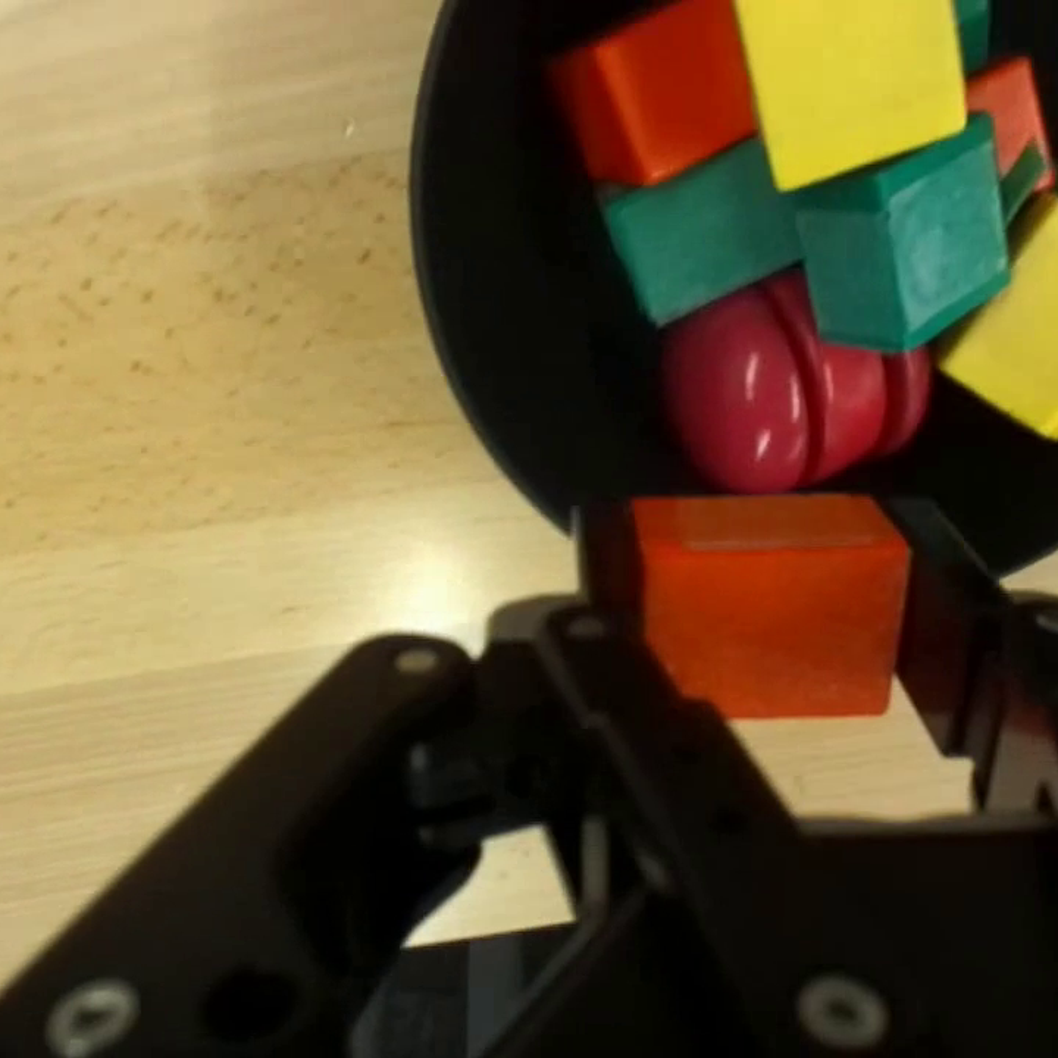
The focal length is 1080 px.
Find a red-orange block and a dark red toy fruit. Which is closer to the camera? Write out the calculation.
Red-orange block: pixel (778, 641), depth: about 15.0 cm
Dark red toy fruit: pixel (748, 391), depth: about 22.8 cm
Depths: 15.0 < 22.8
Closer: red-orange block
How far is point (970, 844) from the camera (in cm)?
9.3
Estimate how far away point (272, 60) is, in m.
0.236
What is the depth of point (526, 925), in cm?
36.4
